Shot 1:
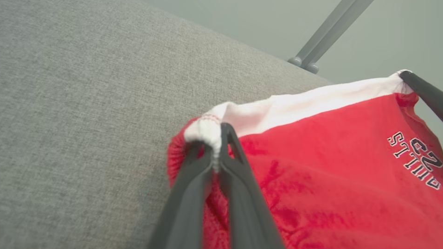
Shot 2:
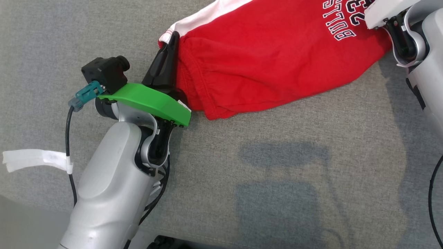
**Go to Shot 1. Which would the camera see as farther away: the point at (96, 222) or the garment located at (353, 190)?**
the garment located at (353, 190)

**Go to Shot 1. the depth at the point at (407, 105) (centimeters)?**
around 26.7 cm

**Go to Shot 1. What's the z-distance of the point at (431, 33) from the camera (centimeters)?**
around 57.0 cm

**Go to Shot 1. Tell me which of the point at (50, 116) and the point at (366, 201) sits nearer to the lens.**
the point at (50, 116)

